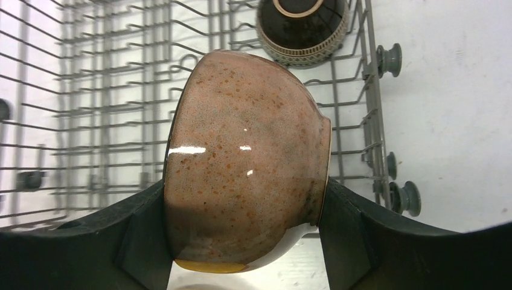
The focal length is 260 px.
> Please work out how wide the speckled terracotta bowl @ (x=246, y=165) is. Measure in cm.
roughly 6.8 centimeters
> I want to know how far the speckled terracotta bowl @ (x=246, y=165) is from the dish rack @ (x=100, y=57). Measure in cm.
roughly 40.7 centimeters
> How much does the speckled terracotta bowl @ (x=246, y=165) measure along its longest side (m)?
roughly 0.096 meters
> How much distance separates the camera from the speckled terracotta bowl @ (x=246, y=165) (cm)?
roughly 9.8 centimeters
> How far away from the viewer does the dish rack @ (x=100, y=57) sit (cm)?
roughly 40.0 centimeters
